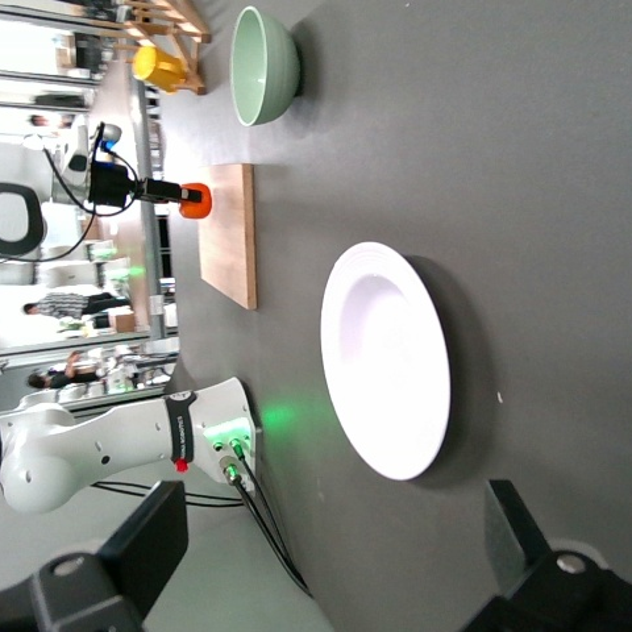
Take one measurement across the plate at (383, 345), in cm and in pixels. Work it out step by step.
Real span ~ 21.4 cm
Opposite edges: (365, 242), (405, 479)
Span in pixels = sqrt((405 - 365)**2 + (479 - 242)**2) = 240 px
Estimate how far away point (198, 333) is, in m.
1.283
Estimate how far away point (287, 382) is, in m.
0.772
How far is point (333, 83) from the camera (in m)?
0.549
